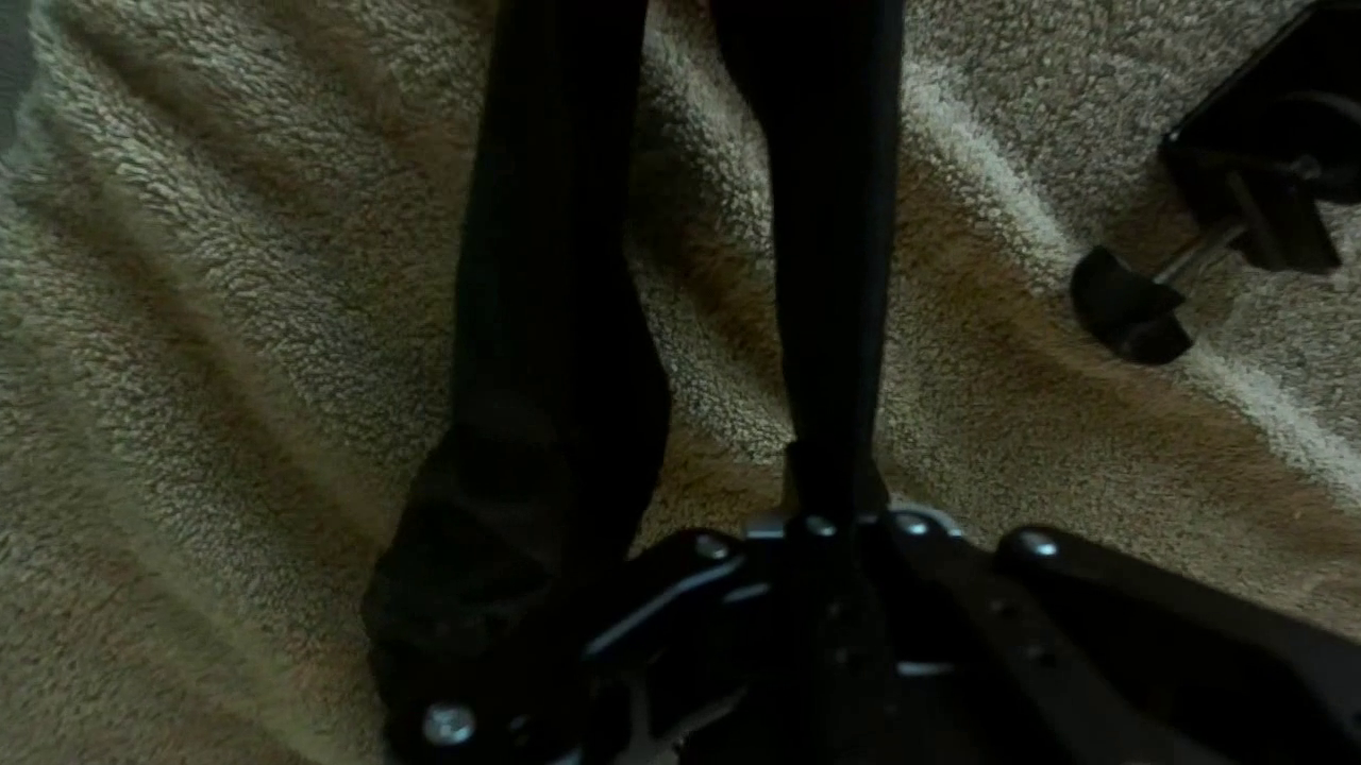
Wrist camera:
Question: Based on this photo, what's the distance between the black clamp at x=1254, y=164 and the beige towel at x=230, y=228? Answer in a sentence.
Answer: The direct distance between the black clamp at x=1254, y=164 and the beige towel at x=230, y=228 works out to 29.4 cm.

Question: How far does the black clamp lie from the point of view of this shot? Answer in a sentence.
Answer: The z-distance from the camera to the black clamp is 23.5 cm.

